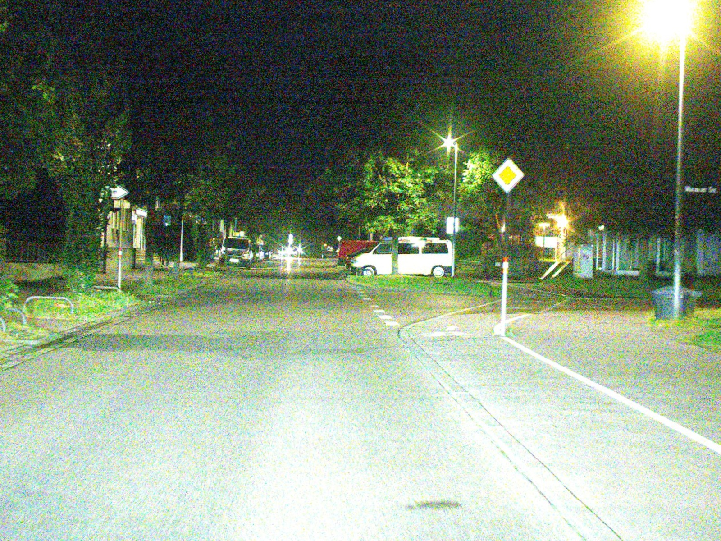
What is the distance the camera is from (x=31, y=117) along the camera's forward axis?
935 inches

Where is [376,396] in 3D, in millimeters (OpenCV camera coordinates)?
(167, 1290, 15883)

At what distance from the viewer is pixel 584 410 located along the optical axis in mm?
14457

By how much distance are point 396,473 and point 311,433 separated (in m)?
2.30

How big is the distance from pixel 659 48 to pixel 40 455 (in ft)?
152

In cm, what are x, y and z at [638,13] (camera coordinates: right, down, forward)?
(982, -900, 5467)

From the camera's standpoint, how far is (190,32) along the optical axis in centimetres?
4732

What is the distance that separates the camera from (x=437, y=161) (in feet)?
243

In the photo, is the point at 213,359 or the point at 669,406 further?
the point at 213,359

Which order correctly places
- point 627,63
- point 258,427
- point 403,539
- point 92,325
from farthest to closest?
1. point 627,63
2. point 92,325
3. point 258,427
4. point 403,539

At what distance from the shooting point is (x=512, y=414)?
45.8 ft

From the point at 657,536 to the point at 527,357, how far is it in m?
13.0

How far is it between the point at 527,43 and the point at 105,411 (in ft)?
178

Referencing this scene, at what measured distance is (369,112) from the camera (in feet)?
240

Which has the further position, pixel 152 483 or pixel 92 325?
pixel 92 325

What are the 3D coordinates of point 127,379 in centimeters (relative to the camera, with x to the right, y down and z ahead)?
(-265, 124, 1751)

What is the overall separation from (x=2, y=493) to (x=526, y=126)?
177 feet

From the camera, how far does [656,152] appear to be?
166 ft

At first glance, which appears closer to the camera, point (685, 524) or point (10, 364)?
point (685, 524)

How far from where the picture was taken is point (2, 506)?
8969 mm

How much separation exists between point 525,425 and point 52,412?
168 inches

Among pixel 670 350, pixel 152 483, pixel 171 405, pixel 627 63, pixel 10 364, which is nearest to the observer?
pixel 152 483

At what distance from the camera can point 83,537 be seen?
8091 mm
